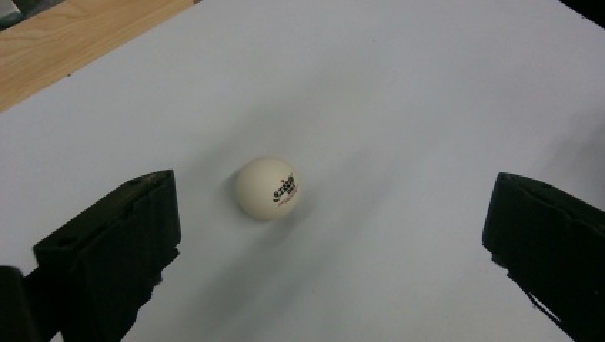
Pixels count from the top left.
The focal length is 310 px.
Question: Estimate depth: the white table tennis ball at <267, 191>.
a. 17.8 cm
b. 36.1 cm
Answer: a

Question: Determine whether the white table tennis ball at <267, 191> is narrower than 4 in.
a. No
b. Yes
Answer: b

